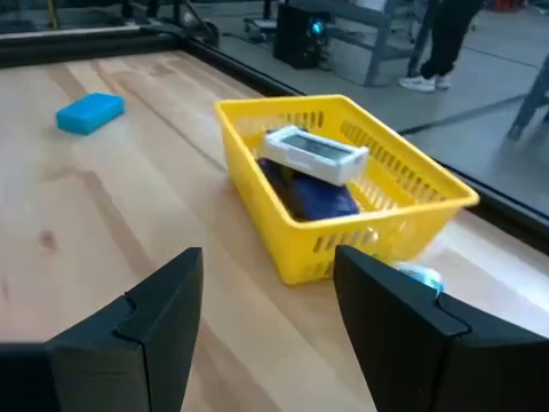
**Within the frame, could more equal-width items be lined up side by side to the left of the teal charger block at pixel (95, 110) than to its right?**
No

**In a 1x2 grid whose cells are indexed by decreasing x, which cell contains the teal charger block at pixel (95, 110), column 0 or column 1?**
Column 1

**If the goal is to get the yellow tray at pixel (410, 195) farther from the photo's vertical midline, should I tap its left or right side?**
Left

